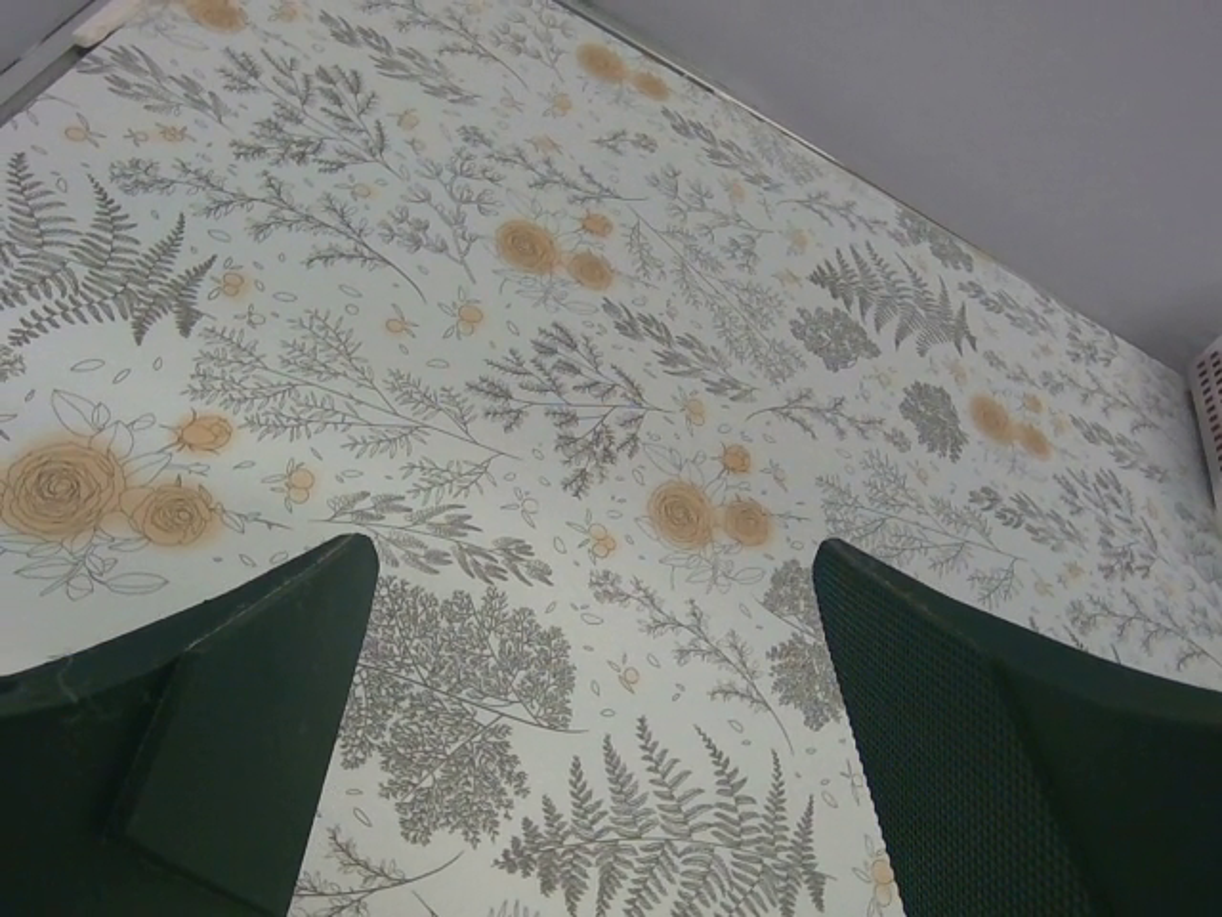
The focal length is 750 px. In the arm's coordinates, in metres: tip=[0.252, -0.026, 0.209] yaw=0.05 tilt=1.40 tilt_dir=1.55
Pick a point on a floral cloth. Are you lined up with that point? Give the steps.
Floral cloth: pixel (434, 277)
Going straight down, the gripper lands at: (401, 720)
Gap right in the picture ≈ -0.015 m (measured parallel to the ground, though from here the point appears right of the landing spot)
Gap up in the picture ≈ 0.229 m
Picture right, in the arm's axes = (cos(yaw), sin(yaw)) = (cos(0.05), sin(0.05)) = (0.999, 0.050)
Picture up, in the arm's axes = (-sin(yaw), cos(yaw)) = (-0.050, 0.999)
Move = gap right * picture right + gap up * picture up = -0.015 * (0.999, 0.050) + 0.229 * (-0.050, 0.999) = (-0.026, 0.228) m
Goal = tip + move = (0.252, -0.026) + (-0.026, 0.228) = (0.226, 0.202) m
Length of the move = sqrt((-0.026)^2 + 0.228^2) = 0.229 m
Lined up (within 0.02 m)? 0.229 >= 0.02, so no
